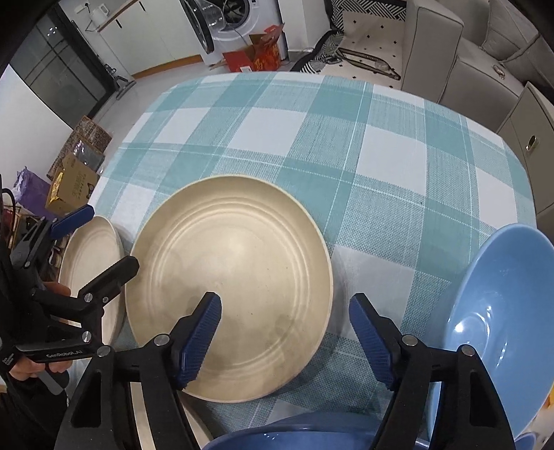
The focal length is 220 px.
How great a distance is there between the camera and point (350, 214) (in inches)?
7.49

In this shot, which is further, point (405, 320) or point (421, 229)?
point (421, 229)

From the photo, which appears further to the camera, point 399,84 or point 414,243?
point 399,84

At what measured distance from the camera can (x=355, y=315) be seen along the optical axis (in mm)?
97

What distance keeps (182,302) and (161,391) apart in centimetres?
15.6

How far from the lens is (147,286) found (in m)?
0.19

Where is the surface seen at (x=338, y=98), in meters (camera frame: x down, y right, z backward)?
(-0.170, 0.079, -0.248)

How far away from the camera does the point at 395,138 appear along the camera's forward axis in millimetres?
211

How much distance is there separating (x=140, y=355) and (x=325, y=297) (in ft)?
0.40

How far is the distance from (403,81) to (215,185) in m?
0.97

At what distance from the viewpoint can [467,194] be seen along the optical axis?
0.561 feet

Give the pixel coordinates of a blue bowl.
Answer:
[502,315]

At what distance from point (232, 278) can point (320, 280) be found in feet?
0.26

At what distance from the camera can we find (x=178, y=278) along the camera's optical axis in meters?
0.20

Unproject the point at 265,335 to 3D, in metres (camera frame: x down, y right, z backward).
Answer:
(0.090, -0.010, -0.162)

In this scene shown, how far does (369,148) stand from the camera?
212 mm

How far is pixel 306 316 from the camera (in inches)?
6.07

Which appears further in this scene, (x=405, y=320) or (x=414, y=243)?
(x=414, y=243)
